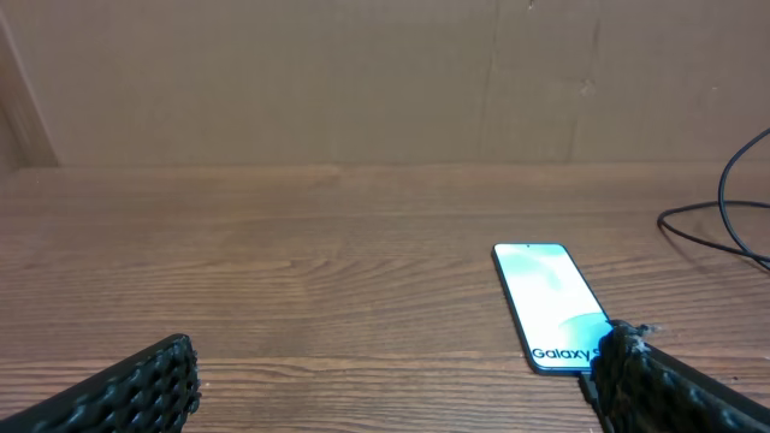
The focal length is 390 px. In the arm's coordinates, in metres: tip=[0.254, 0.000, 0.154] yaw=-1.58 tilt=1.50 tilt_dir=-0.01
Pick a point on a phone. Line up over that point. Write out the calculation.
Phone: pixel (560, 316)
Going straight down, the gripper lands: below the image
Offset right in the image ≈ 0.146 m
Offset up in the image ≈ 0.172 m
Image right, in the arm's axes = (cos(yaw), sin(yaw)) = (cos(-1.58), sin(-1.58)) = (-0.009, -1.000)
Image up, in the arm's axes = (-sin(yaw), cos(yaw)) = (1.000, -0.009)
Move = offset right × image right + offset up × image up = 0.146 × (-0.009, -1.000) + 0.172 × (1.000, -0.009) = (0.171, -0.148) m
New position = tip + move = (0.254, 0.000) + (0.171, -0.148) = (0.425, -0.148) m
Length of the move = √(0.171² + (-0.148)²) = 0.226 m
Lined up before moving (within 0.02 m)? 0.226 ≥ 0.02, so no
